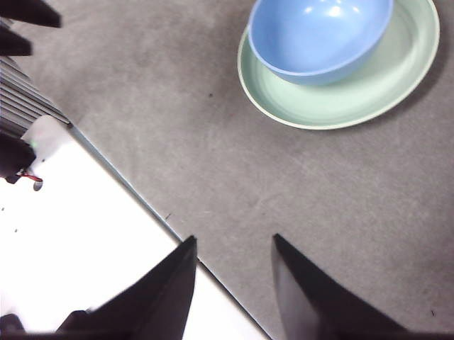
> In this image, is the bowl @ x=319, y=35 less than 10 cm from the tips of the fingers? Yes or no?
no
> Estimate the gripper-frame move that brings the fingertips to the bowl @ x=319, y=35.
right: 0.096 m; up: 0.082 m; forward: 0.282 m
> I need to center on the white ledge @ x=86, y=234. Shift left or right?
left
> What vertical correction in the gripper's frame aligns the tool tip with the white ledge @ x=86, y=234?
down: 0.145 m
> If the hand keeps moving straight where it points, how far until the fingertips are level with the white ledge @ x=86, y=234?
0.234 m
